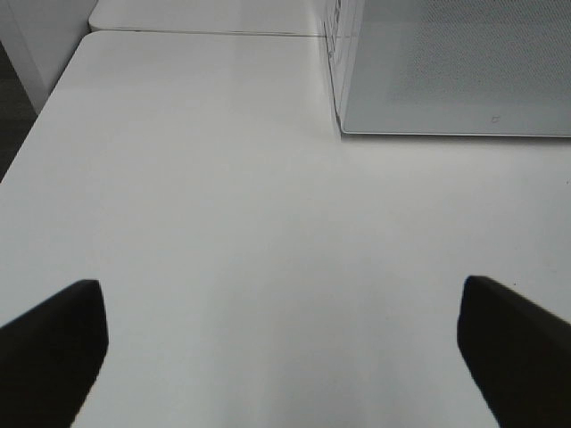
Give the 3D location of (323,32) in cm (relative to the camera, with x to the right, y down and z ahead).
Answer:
(6.2, -25.5, 69.7)

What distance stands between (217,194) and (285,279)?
125 mm

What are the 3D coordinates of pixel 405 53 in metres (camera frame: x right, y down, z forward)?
(0.119, -0.139, 0.435)

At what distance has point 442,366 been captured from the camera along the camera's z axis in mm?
347

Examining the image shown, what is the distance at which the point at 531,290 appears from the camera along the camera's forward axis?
0.395m

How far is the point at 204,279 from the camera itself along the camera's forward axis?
0.394 metres

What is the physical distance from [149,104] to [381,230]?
0.335m

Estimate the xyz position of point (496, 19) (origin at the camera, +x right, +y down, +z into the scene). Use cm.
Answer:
(19.8, -16.3, 41.3)

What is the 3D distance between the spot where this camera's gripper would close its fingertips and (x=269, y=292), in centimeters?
27.1

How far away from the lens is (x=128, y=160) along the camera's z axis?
0.496 m

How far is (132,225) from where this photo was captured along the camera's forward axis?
433mm

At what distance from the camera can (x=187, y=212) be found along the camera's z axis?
1.465ft

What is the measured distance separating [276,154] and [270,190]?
0.185 feet

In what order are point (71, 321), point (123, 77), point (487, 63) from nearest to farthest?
point (71, 321) < point (487, 63) < point (123, 77)

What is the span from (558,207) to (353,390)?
0.974 feet

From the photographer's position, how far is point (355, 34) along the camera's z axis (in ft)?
1.417

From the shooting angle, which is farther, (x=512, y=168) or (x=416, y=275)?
(x=512, y=168)

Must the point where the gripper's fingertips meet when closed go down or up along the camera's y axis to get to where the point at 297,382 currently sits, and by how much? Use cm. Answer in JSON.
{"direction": "down", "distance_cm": 11.0}

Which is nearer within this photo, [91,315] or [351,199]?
[91,315]

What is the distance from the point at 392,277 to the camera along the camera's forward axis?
0.400 meters

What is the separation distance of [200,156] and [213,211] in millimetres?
86

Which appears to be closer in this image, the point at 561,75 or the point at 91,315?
the point at 91,315

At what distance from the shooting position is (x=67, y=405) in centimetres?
10.1

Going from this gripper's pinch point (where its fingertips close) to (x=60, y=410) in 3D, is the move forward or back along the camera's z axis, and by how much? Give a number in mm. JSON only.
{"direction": "back", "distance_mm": 23}

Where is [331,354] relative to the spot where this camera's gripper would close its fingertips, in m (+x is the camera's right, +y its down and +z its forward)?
(0.038, 0.095, 0.229)

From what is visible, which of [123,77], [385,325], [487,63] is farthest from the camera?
[123,77]

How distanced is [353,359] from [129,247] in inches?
8.87
